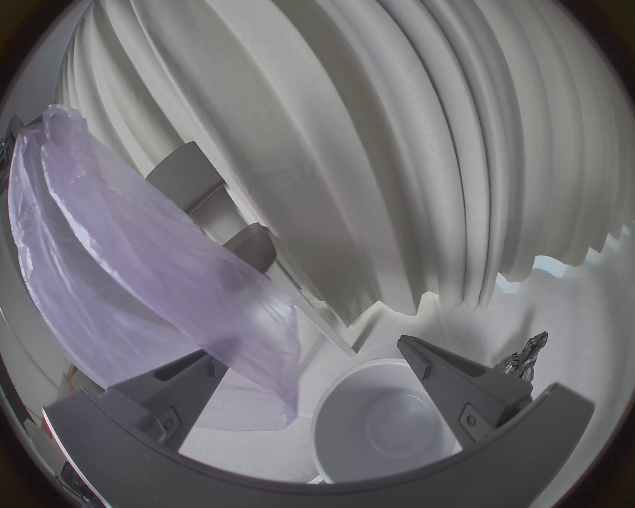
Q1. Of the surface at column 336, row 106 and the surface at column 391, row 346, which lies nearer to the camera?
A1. the surface at column 336, row 106

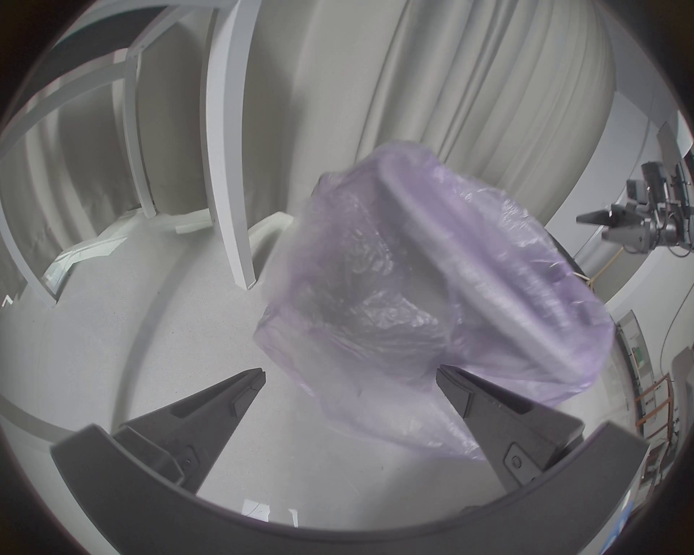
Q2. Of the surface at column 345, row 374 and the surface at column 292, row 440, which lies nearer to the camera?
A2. the surface at column 292, row 440

